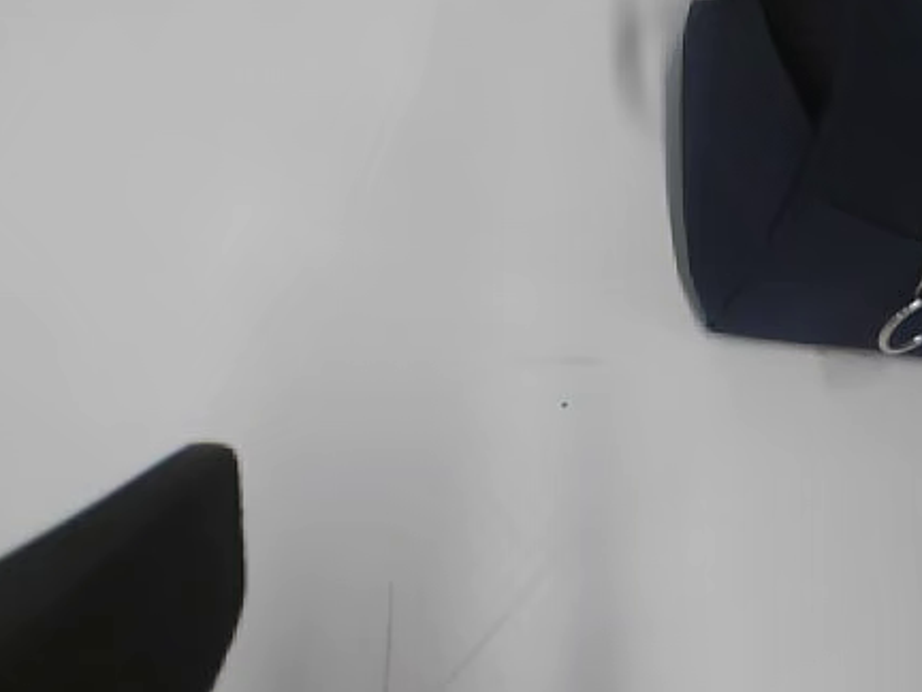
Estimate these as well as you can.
**Question:** How far must the arm move sideways so the gripper is aligned with the lunch bag seen at (912, 73)? A rough figure will do.
**Answer:** Right: 0.09 m

**Question:** How far is it, along the gripper's heading, from the fingertips to the lunch bag seen at (912, 73)? A rough figure will do.
**Answer:** 0.21 m

